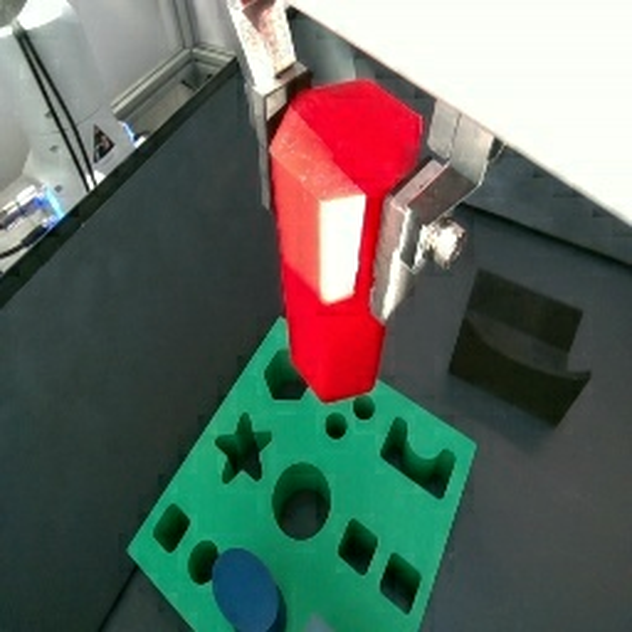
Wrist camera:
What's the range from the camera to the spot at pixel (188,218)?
~43.8 cm
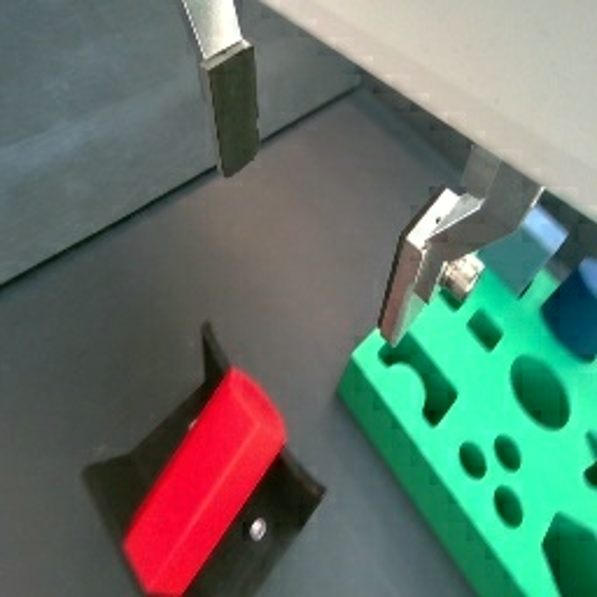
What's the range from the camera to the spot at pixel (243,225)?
~40.7 cm
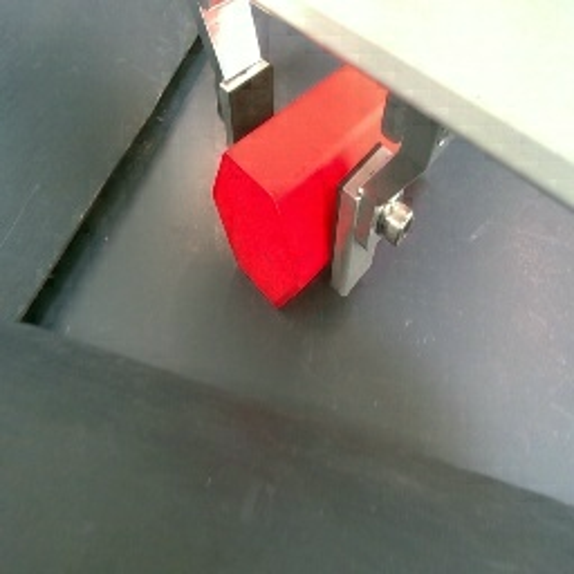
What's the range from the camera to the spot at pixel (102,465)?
~6.9 cm
